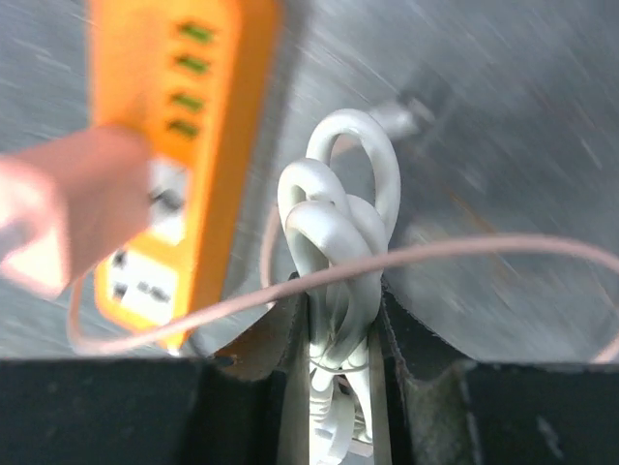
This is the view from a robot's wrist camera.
Is the gap between the fingertips and the small pink plug seen at (63, 188) smaller than 5 centimetres? -> No
In this image, is the short orange plastic power strip seen at (182, 53) less than 20 centimetres from the tips of the fingers? -> Yes
